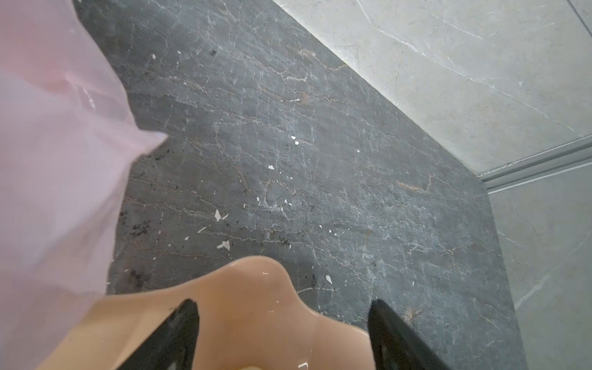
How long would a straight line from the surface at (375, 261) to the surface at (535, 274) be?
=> 40.6 centimetres
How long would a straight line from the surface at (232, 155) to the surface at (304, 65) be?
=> 19.4 centimetres
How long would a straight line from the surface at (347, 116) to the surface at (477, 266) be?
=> 32.1 centimetres
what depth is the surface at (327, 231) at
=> 25.9 centimetres
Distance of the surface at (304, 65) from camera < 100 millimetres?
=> no
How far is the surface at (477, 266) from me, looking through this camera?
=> 40.4 centimetres
